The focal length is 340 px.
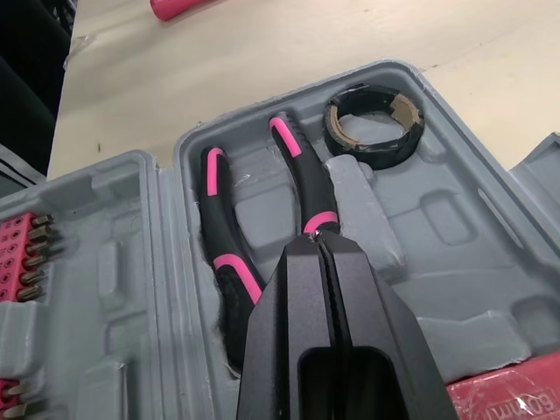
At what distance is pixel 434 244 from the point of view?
0.124 metres

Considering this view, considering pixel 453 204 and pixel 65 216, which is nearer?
pixel 453 204

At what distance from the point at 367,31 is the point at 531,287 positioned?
174 mm

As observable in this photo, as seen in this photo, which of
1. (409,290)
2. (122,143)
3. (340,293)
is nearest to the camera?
(340,293)

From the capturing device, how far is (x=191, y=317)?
0.124 m

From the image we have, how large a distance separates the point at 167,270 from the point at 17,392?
0.224 feet

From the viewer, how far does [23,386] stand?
0.128 metres

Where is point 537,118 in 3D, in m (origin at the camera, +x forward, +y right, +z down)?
(0.154, 0.116, -0.042)

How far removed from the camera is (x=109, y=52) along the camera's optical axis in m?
0.270

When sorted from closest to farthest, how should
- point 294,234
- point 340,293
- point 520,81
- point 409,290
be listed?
point 340,293
point 409,290
point 294,234
point 520,81

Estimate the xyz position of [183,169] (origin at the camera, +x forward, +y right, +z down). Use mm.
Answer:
(160, -46, -20)

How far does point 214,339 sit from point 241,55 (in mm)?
183

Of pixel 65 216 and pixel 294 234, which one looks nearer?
pixel 294 234

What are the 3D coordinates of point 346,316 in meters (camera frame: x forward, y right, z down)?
(0.062, 0.012, 0.019)

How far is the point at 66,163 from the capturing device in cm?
21.0

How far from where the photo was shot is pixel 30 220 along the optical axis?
0.166 meters

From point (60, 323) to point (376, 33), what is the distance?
227 millimetres

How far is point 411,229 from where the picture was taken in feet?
0.421

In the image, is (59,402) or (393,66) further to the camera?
(393,66)

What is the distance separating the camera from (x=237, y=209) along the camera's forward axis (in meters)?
0.154

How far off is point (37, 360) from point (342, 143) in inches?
5.88

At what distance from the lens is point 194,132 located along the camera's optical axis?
166 millimetres

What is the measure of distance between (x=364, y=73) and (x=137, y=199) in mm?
125
